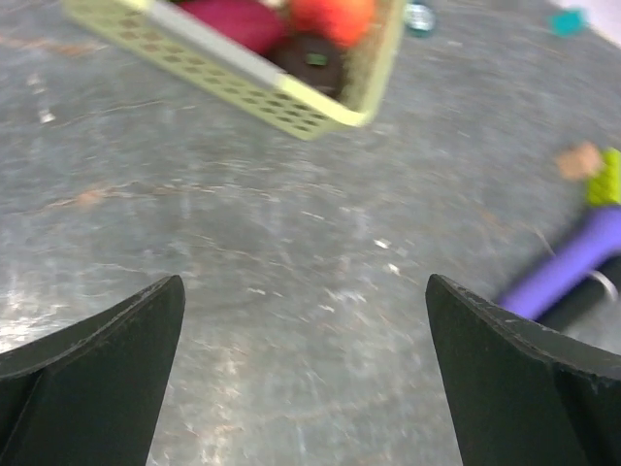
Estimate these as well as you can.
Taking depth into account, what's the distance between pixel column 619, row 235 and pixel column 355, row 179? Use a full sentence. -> The straight-line distance between pixel column 619, row 235 and pixel column 355, row 179 is 32.0 cm.
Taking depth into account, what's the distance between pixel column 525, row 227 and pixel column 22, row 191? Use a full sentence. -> The straight-line distance between pixel column 525, row 227 and pixel column 22, row 191 is 45.6 cm.
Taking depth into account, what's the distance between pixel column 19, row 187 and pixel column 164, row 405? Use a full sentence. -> The straight-line distance between pixel column 19, row 187 and pixel column 164, row 405 is 16.7 cm.
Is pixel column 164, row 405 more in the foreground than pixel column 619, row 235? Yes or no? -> Yes
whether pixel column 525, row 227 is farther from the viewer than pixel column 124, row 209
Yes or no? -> Yes
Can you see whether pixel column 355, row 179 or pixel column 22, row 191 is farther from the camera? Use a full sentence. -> Comparing how far pixel column 355, row 179 and pixel column 22, row 191 are from the camera, the farther is pixel column 355, row 179.
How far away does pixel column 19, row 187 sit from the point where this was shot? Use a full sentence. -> Pixel column 19, row 187 lies at roughly 25.7 cm from the camera.
